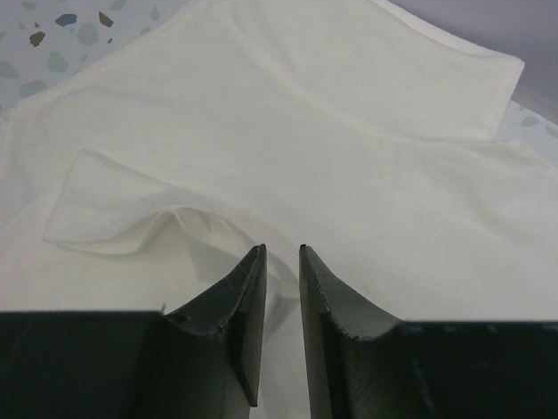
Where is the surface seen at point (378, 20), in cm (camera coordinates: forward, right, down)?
(26.9, 7.7, -14.6)

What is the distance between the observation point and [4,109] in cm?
24.6

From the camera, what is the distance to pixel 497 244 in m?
0.217

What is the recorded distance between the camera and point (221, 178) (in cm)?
22.9

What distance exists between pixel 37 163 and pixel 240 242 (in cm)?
14.3

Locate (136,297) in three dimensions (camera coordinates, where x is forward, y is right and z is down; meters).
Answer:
(0.203, -0.083, 0.051)

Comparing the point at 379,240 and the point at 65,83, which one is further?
the point at 65,83

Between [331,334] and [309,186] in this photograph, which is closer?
[331,334]

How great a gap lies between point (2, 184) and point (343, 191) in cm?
21.7

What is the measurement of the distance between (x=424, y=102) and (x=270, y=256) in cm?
15.8

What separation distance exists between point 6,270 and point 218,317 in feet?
0.634

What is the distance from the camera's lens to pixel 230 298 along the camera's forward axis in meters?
0.090

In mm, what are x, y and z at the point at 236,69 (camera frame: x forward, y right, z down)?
(258, -31, -103)

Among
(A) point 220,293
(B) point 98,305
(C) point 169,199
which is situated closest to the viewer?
(A) point 220,293

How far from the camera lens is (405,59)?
26.1 cm

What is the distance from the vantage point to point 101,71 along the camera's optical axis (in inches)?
10.03

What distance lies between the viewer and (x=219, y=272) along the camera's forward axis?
0.684 ft

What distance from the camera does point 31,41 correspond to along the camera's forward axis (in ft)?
0.870

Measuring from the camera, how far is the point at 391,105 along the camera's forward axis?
0.820 ft

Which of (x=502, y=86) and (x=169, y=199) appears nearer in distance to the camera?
(x=169, y=199)

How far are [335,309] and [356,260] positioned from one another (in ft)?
0.447

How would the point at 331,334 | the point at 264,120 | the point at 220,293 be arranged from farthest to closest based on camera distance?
the point at 264,120 > the point at 220,293 > the point at 331,334

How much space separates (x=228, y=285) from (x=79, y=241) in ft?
0.501
